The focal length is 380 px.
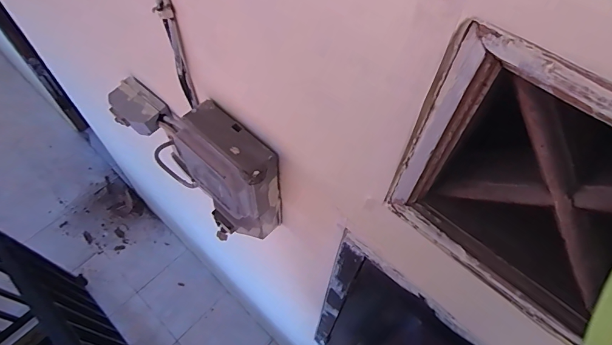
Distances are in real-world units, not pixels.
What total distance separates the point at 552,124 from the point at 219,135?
14.26 inches

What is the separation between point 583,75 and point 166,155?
0.78 meters

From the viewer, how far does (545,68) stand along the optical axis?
18.6cm

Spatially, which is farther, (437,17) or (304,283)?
(304,283)

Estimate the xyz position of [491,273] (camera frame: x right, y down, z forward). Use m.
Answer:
(0.156, 0.085, 0.320)

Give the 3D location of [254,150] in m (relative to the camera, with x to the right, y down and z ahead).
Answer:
(-0.063, -0.026, 0.468)

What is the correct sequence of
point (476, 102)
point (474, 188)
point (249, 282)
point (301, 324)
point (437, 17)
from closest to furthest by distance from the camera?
point (437, 17) → point (476, 102) → point (474, 188) → point (301, 324) → point (249, 282)

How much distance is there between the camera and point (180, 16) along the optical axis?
1.397 ft

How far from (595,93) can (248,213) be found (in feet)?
1.38

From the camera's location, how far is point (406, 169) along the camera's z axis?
313 mm

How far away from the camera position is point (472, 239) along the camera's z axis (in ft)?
1.06

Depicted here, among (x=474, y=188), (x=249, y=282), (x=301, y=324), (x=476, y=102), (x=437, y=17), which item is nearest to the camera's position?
(x=437, y=17)

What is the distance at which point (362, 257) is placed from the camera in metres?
0.50

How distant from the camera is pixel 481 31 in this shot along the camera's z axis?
0.20 metres

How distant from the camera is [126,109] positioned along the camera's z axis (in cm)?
71.6

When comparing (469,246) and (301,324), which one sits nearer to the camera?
(469,246)

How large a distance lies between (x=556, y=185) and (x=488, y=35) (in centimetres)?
11.7

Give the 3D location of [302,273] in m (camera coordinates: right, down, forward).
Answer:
(-0.022, 0.672, 2.554)

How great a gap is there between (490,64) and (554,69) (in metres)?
0.04

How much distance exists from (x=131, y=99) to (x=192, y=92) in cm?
25.1

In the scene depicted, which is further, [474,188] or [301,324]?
[301,324]

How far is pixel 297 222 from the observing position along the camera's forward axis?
8.597 feet

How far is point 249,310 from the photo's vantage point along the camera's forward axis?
258.0 centimetres
